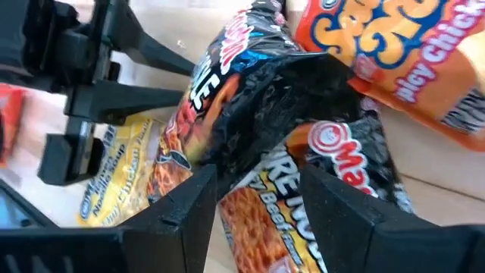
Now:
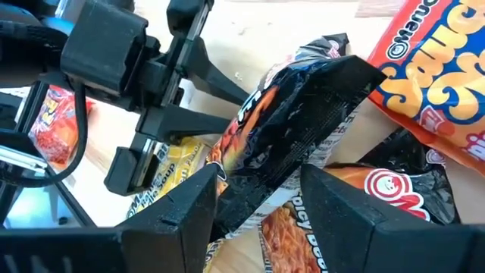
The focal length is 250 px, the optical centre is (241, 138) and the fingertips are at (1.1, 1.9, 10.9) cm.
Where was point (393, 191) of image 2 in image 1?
[334, 140]
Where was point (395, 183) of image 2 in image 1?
[336, 133]
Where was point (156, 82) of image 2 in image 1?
[78, 56]
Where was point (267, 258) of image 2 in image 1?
[226, 224]
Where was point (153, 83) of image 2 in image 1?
[75, 58]
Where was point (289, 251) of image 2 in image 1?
[244, 212]
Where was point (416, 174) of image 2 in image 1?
[353, 122]
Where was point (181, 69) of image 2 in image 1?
[108, 40]
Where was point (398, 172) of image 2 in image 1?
[337, 122]
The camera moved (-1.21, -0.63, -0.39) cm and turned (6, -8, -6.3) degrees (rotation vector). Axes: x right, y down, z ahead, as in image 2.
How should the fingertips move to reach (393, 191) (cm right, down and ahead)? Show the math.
Same point in image 1: (334, 140)
Lens distortion: small, but the parallax is too slight for a reliable depth
Estimated depth: about 13.2 cm
Right of the camera = (x - centre x) * depth / focal length = (393 - 241) * 13.2 / 250 = 8.0 cm
Down from the camera = (y - centre y) * depth / focal length = (191 - 138) * 13.2 / 250 = 2.8 cm
Offset = (right, down, depth) - fingertips = (8.0, 2.8, 13.2) - (1.1, 1.9, 10.9) = (6.9, 0.9, 2.3) cm
Between the fingers? no
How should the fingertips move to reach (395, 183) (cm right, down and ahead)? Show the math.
Same point in image 1: (336, 133)
Lens distortion: small, but the parallax is too slight for a reliable depth
Estimated depth: about 13.3 cm
Right of the camera: about 8.3 cm
Down from the camera: about 2.5 cm
Offset = (right, down, depth) - fingertips = (8.3, 2.5, 13.3) - (1.1, 1.9, 10.9) = (7.2, 0.6, 2.4) cm
Between the fingers? no
